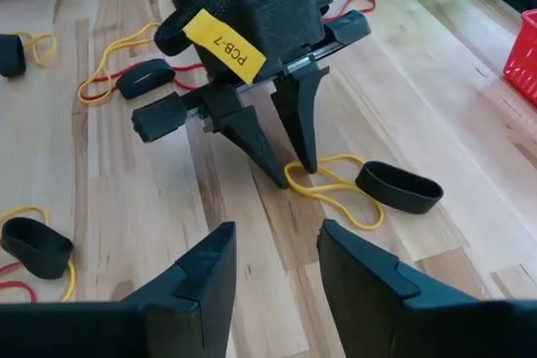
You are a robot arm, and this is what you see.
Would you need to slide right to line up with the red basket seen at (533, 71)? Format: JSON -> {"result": true}
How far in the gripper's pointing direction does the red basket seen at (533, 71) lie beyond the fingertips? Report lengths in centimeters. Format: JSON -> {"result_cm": 20.4}
